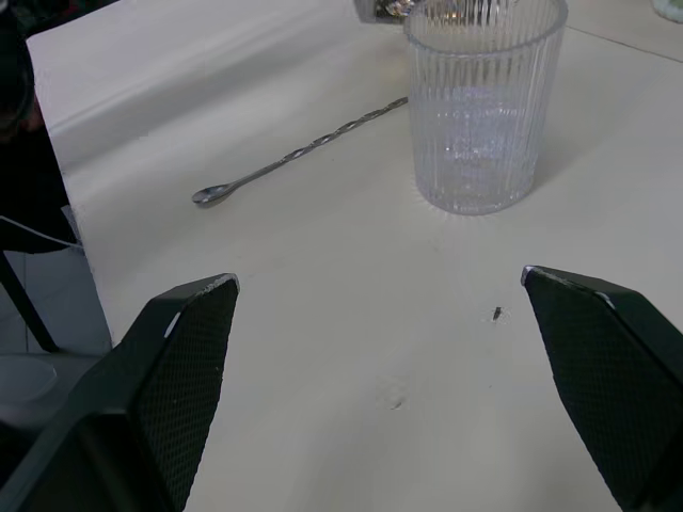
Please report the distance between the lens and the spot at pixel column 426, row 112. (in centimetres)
Somewhere near 20.0 cm.
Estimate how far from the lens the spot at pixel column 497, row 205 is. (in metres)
It's roughly 0.224 m from the lens.
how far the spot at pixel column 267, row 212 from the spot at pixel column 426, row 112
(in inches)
~4.5 in
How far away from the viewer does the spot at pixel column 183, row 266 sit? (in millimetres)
Estimated at 245 mm.
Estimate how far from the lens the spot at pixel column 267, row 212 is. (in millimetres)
It's about 260 mm away.
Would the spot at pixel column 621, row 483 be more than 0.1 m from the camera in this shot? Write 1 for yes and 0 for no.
0
